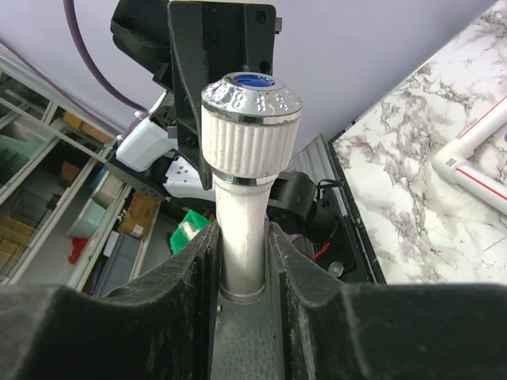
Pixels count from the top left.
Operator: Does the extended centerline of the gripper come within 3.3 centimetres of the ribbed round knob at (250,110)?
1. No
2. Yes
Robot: 1
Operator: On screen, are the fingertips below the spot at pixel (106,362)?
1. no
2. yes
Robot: 1
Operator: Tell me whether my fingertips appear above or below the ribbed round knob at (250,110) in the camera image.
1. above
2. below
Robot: 2
